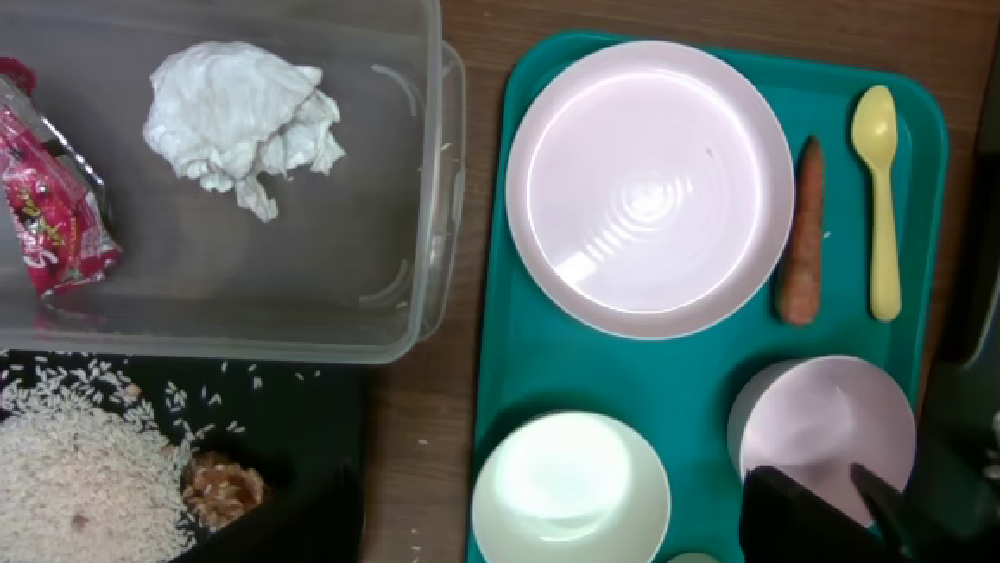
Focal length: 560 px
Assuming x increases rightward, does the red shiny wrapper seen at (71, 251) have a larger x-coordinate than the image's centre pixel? no
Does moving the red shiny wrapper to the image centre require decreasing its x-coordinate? no
